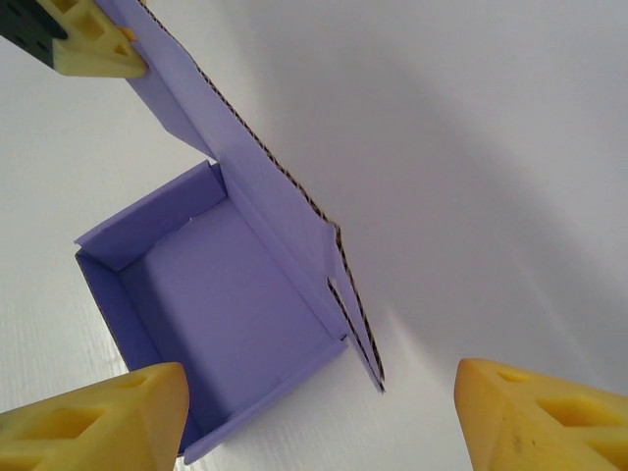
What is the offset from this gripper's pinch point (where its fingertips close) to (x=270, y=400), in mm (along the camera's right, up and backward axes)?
(-27, -58, -122)

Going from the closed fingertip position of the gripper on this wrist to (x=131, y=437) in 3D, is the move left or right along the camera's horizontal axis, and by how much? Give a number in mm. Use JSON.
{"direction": "left", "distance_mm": 34}

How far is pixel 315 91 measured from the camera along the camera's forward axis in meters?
0.31

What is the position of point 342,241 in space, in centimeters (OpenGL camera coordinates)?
(1.8, -0.5, -26.2)

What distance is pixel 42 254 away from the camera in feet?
0.96

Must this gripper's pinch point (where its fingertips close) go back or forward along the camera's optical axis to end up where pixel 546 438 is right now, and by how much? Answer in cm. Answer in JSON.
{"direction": "back", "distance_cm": 3.4}

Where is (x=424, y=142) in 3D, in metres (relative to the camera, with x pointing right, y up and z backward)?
(0.079, 0.068, -0.281)

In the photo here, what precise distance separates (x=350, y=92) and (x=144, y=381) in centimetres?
27.6

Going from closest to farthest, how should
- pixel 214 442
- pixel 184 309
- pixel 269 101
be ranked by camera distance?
pixel 214 442 → pixel 184 309 → pixel 269 101

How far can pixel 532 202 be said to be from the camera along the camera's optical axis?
25.4 centimetres

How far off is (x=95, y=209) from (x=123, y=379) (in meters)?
0.26

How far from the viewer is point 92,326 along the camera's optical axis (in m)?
0.27

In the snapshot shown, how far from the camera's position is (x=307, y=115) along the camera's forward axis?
0.999 ft

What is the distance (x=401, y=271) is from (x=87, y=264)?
208 mm

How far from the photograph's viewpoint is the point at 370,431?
21.9 cm

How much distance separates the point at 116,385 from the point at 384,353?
180 millimetres

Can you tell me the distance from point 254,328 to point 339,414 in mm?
74

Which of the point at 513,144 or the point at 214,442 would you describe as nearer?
the point at 214,442

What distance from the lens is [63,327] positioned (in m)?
0.27

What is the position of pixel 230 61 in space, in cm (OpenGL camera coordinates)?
(-7.6, 15.4, -33.8)

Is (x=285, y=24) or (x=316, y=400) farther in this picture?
(x=285, y=24)

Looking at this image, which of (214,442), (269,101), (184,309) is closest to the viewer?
(214,442)

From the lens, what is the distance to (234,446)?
22.5 centimetres

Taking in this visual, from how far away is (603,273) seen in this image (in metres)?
0.23

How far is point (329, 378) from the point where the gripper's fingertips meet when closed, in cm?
14.8

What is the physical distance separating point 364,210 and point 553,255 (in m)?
0.12
